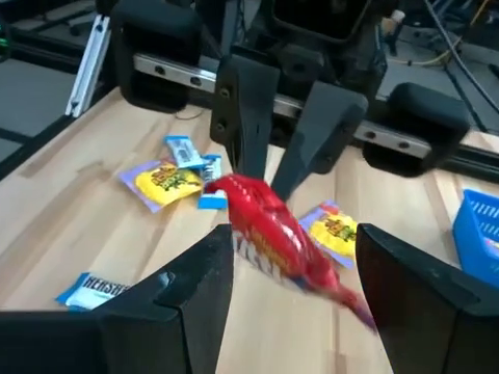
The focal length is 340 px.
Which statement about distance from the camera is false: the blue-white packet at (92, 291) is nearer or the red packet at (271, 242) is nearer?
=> the blue-white packet is nearer
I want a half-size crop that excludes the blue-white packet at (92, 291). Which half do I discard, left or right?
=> left
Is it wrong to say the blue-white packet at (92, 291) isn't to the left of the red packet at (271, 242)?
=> yes
